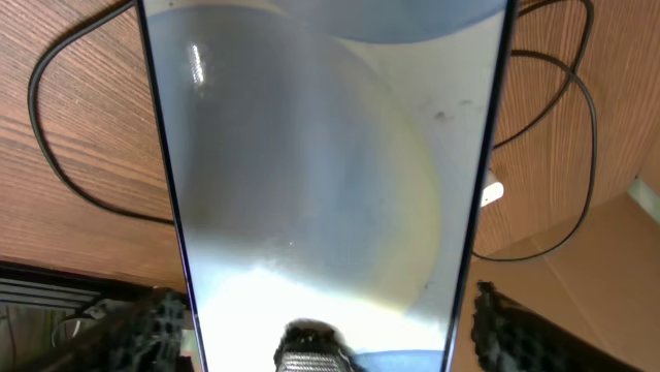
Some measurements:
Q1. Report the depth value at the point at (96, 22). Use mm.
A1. 204 millimeters

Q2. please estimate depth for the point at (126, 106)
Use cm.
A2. 25.4 centimeters

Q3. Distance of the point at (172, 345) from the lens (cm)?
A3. 9.1 centimeters

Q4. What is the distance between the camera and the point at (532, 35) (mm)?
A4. 307 millimeters

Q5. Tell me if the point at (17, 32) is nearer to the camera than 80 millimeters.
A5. No

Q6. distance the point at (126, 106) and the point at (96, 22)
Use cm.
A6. 6.5 centimeters

